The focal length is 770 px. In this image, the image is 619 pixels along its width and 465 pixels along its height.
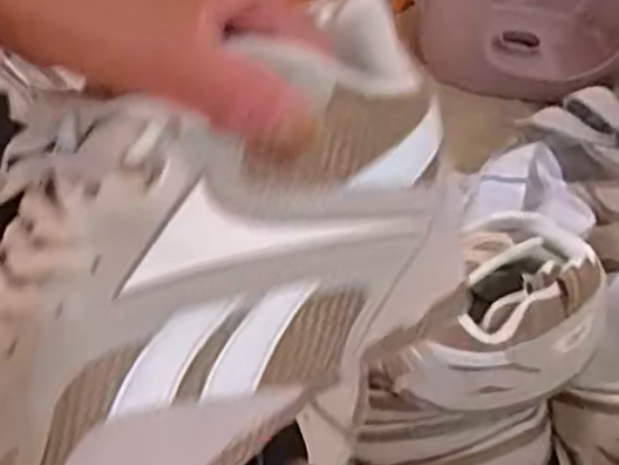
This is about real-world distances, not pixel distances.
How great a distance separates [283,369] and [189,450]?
0.04 m

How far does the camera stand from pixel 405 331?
0.25 metres

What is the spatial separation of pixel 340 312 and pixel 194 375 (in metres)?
0.05

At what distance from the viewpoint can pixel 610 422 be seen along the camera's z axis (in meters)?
0.58

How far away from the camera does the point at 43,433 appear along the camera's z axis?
20.9 cm

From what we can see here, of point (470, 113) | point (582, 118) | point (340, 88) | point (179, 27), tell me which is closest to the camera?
point (179, 27)

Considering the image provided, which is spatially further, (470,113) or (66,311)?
(470,113)

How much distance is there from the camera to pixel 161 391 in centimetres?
22.1

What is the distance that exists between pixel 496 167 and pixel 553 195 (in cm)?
7.2

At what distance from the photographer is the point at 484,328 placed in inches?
21.89

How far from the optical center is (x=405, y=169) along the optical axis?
0.25 m

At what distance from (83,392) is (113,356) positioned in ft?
0.04

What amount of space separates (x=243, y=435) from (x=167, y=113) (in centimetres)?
10.0

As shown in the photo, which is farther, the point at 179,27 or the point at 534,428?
the point at 534,428

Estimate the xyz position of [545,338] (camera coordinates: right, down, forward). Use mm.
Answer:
(158, 73, 550)

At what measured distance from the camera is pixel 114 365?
0.22 m

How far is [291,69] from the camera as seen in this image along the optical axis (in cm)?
23.3

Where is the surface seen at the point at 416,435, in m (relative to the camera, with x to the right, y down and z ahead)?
(0.082, 0.159, 0.618)

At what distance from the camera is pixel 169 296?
22.3 centimetres

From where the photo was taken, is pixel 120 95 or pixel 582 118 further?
pixel 582 118

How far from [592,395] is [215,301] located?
1.421ft

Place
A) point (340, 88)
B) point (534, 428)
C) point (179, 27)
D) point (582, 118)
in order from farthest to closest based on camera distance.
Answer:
point (582, 118) > point (534, 428) > point (340, 88) > point (179, 27)

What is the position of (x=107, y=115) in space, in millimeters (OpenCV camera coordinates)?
(-64, -37, 240)
